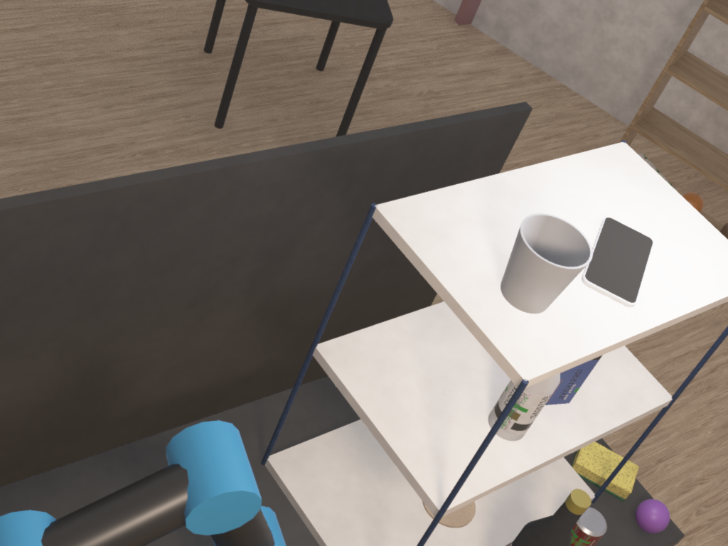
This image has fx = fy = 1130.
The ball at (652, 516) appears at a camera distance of 6 feet.
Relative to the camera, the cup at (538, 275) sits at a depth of 4 feet.
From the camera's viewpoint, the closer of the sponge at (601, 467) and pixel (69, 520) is pixel (69, 520).
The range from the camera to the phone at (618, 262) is 5 feet.
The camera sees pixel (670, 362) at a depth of 11 feet.
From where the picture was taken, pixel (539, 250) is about 5 feet away.
